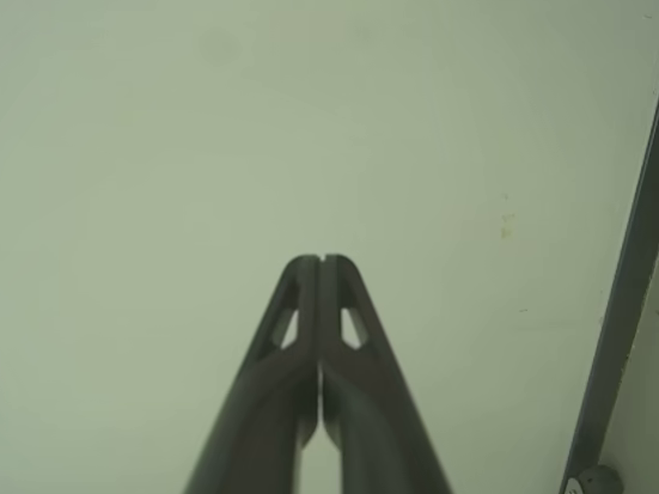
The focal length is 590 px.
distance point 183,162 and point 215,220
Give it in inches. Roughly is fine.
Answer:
3
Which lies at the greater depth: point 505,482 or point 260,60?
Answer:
point 505,482
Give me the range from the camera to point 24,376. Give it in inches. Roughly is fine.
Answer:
29
